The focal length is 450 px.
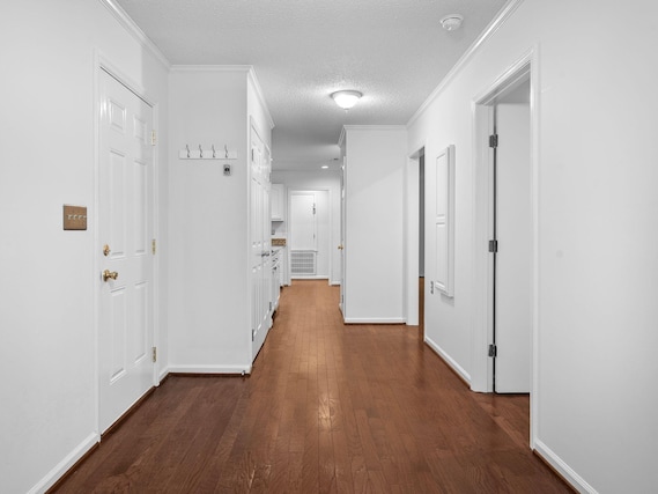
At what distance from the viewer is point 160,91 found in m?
3.48

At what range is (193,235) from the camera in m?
3.69

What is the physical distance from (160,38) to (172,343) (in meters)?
2.32

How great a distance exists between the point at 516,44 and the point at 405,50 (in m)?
0.97

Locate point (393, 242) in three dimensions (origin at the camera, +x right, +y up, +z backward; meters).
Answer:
(0.82, 0.06, -5.82)

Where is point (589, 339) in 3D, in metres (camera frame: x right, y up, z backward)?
(1.11, -0.39, -1.97)

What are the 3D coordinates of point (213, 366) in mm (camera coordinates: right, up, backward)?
(-955, -983, -3723)

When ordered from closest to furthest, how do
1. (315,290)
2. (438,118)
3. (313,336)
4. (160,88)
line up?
(160,88), (438,118), (313,336), (315,290)

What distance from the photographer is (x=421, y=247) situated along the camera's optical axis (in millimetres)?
12321

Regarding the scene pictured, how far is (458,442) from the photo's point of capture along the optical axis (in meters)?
2.54

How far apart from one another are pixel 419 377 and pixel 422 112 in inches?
111

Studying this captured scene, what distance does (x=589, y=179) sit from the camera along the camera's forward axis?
77.3 inches

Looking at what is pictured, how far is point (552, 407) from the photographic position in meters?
2.28

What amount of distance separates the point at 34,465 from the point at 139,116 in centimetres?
217

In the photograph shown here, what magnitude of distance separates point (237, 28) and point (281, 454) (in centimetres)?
265

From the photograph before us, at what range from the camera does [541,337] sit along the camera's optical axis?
93.5 inches

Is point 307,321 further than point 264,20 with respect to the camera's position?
Yes

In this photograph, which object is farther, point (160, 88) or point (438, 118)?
point (438, 118)

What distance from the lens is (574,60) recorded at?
2.07m

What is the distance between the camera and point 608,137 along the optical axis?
1.83 m

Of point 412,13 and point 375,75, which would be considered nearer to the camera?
point 412,13

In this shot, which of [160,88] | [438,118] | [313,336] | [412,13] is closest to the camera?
[412,13]

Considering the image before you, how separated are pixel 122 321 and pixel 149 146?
1.29m
